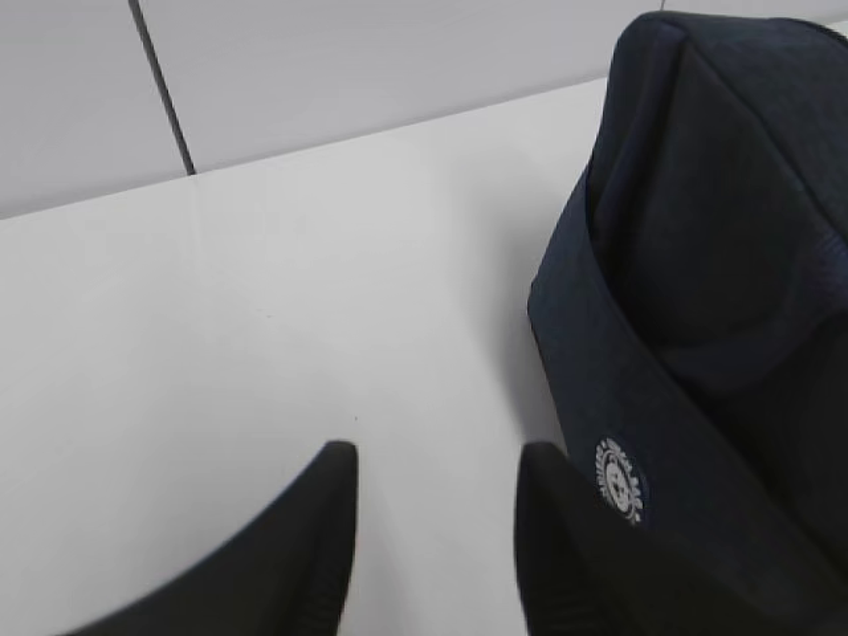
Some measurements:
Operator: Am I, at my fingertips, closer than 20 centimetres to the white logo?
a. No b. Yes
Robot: b
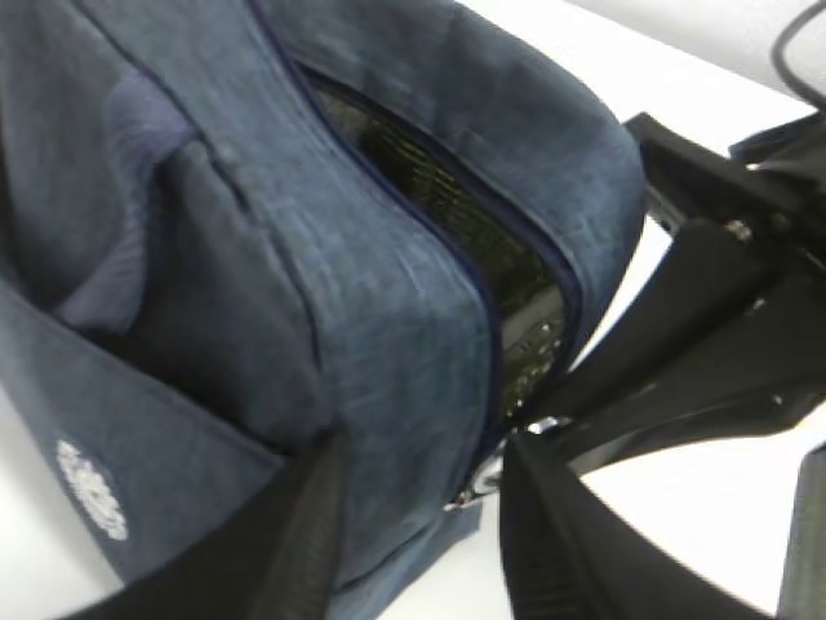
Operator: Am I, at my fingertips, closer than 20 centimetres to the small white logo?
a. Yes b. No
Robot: a
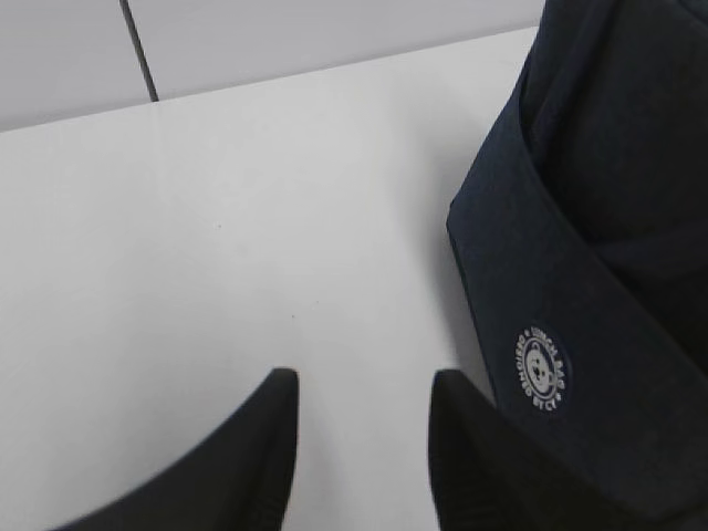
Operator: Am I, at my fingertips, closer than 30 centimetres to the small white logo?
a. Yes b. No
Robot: a
